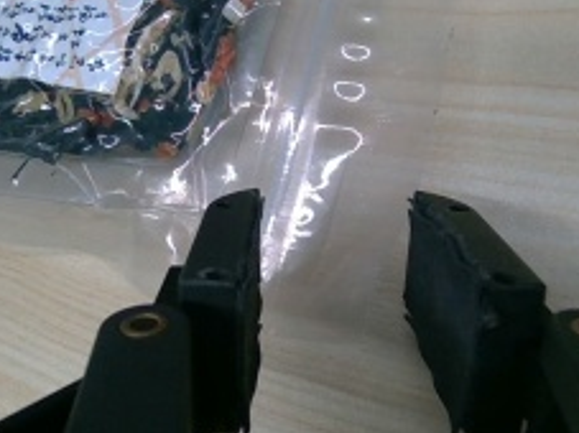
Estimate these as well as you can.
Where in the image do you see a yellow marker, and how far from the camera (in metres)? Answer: This image doesn't seem to have a yellow marker in it.
Figure out whether pixel x=427, y=164 or pixel x=42, y=24 is nearer the camera. Answer: pixel x=427, y=164
Pixel x=21, y=317 closer than 0.08 meters to the lens? Answer: no
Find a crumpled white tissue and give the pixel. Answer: I can't see the crumpled white tissue here.
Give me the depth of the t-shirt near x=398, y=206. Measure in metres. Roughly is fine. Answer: This photo doesn't show any t-shirt.
Which has the larger distance to the camera, the bag near x=31, y=3 or pixel x=358, y=375? Answer: the bag near x=31, y=3
